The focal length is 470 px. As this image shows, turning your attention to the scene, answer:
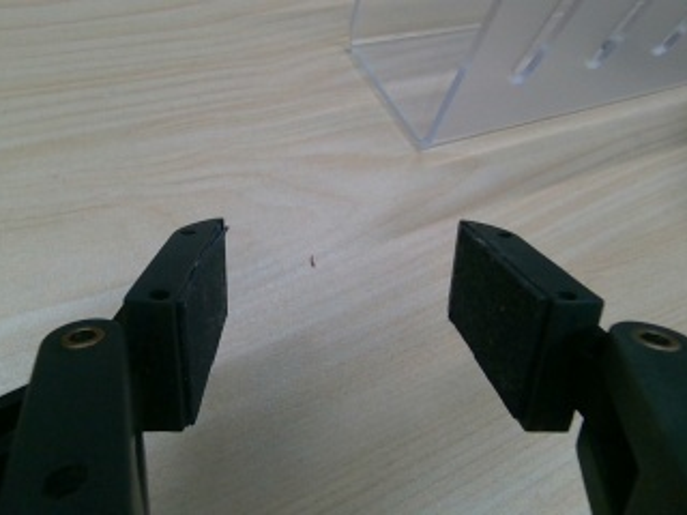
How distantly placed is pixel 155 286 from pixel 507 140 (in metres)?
0.174

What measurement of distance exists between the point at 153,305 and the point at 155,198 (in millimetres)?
90

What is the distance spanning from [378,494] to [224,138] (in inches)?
5.05

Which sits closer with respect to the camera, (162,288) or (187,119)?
(162,288)

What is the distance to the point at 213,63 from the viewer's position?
19.0cm

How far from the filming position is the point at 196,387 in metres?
0.079

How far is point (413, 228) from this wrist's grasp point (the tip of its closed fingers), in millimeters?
62

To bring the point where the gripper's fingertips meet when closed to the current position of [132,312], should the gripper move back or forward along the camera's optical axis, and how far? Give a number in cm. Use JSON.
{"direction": "back", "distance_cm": 4.1}

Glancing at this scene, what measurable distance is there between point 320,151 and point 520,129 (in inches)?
3.69

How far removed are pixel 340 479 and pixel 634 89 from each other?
22.7cm

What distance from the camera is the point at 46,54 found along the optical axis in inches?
6.79

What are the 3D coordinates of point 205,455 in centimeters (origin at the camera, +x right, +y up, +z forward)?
(-3.5, -5.0, 11.5)

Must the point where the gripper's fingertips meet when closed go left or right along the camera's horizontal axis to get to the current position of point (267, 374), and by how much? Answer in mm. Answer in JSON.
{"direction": "left", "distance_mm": 23}

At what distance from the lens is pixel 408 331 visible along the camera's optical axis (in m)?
0.147

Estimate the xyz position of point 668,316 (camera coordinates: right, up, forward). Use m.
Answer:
(0.116, -0.021, 0.174)

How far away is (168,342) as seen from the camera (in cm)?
7.2

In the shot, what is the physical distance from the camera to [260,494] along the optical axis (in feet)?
0.374

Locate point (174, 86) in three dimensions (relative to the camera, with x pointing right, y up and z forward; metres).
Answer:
(-0.066, 0.067, 0.179)

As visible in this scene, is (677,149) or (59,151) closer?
(59,151)

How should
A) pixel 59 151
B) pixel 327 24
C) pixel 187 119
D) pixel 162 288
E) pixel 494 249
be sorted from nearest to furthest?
pixel 162 288 < pixel 494 249 < pixel 59 151 < pixel 187 119 < pixel 327 24

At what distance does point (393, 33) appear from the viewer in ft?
0.732

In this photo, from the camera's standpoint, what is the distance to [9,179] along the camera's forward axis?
5.57 inches

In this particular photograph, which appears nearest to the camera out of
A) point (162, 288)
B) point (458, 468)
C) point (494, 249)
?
point (162, 288)

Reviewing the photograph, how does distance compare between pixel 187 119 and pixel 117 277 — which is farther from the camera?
pixel 187 119

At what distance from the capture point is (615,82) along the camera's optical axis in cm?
21.7

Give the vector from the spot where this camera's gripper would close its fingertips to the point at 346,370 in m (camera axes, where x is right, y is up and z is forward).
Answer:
(-0.001, -0.031, 0.024)

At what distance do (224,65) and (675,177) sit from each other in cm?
20.4
